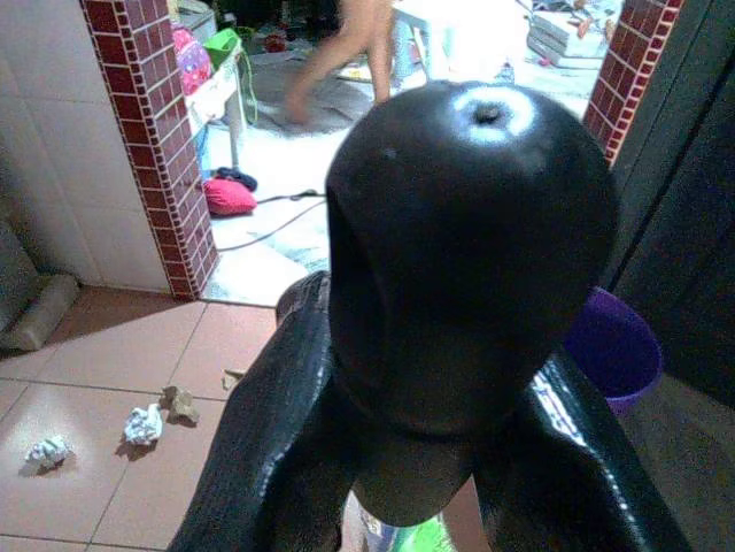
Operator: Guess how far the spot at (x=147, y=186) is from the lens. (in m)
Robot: Roughly 1.009m.
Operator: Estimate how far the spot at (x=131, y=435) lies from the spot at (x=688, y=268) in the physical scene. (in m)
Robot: Roughly 1.155m in a straight line.
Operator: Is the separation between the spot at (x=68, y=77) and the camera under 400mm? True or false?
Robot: false
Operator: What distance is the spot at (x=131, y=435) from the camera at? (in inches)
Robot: Estimated at 35.1in.
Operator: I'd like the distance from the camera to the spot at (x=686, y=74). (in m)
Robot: The depth is 0.804m.
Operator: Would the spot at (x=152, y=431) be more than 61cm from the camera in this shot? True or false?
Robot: true
